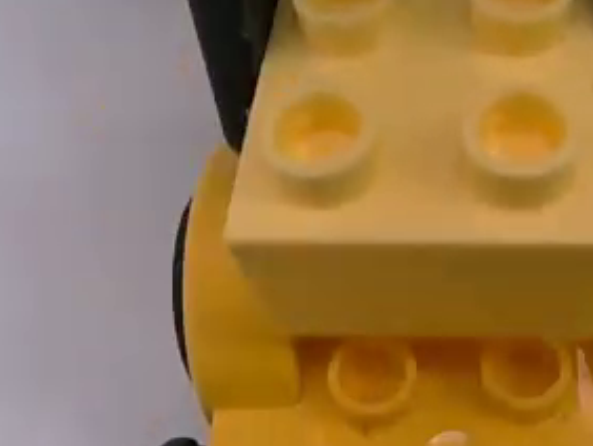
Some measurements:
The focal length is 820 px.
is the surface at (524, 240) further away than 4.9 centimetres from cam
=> Yes
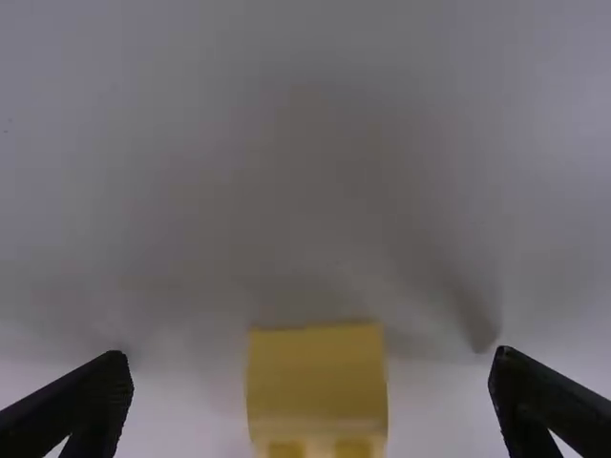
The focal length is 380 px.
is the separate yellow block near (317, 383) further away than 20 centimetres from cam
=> No
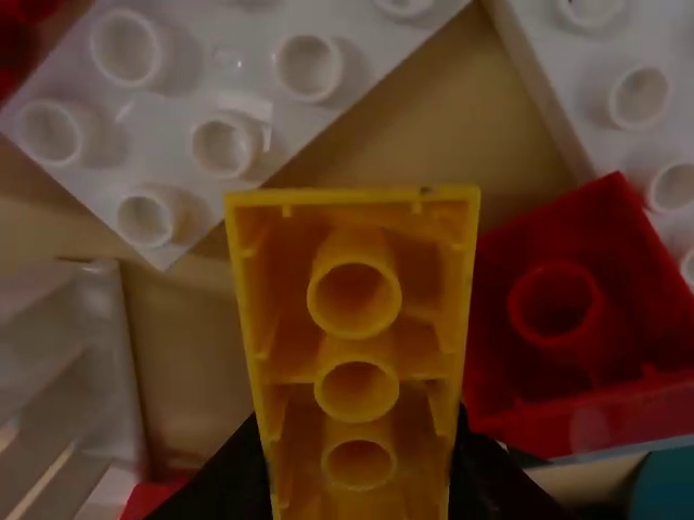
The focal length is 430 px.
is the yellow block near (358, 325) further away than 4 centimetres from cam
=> Yes
